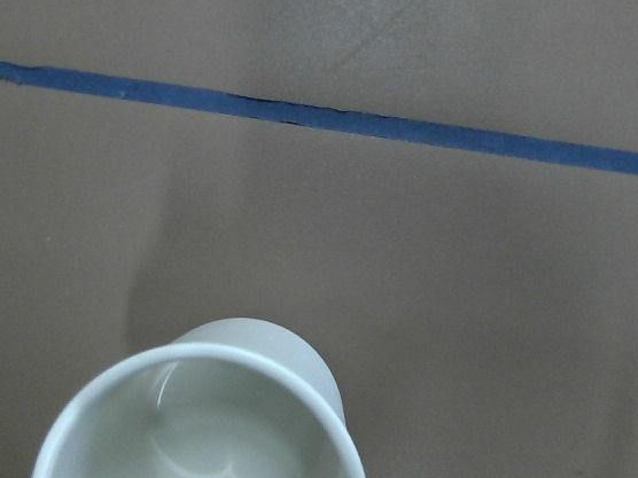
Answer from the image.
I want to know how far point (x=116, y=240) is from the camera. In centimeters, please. It's roughly 23.6 cm from the lens.
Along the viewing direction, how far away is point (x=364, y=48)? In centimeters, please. It's 23.5 cm away.
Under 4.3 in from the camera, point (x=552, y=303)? no
